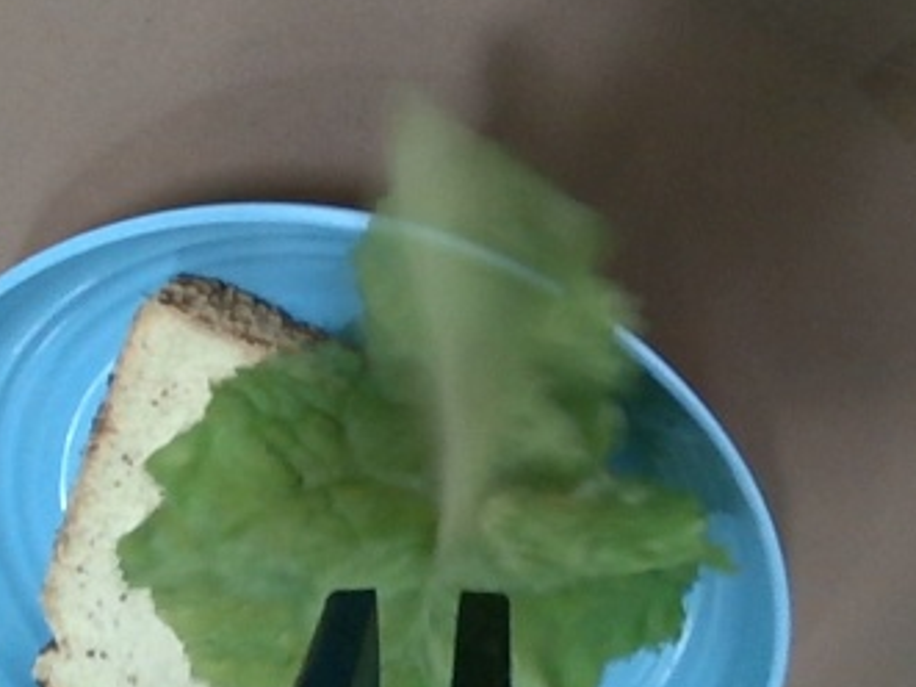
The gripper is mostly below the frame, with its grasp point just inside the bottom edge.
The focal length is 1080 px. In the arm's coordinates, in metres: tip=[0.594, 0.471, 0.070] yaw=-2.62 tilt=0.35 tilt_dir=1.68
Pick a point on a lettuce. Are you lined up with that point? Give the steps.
Lettuce: at (422, 461)
Where the gripper would land: (453, 542)
Error right in the picture ~ -0.008 m
Error up in the picture ~ 0.008 m
Picture right, in the arm's axes = (cos(yaw), sin(yaw)) = (cos(-2.62), sin(-2.62)) = (-0.867, -0.498)
Picture up, in the arm's axes = (-sin(yaw), cos(yaw)) = (0.498, -0.867)
Move = error right * picture right + error up * picture up = -0.008 * (-0.867, -0.498) + 0.008 * (0.498, -0.867) = (0.011, -0.003) m
New position = tip + move = (0.594, 0.471) + (0.011, -0.003) = (0.605, 0.468) m
Distance to move = sqrt(0.011**2 + (-0.003)**2) = 0.011 m
Lined up (within 0.02 m)? 0.011 < 0.02, so yes
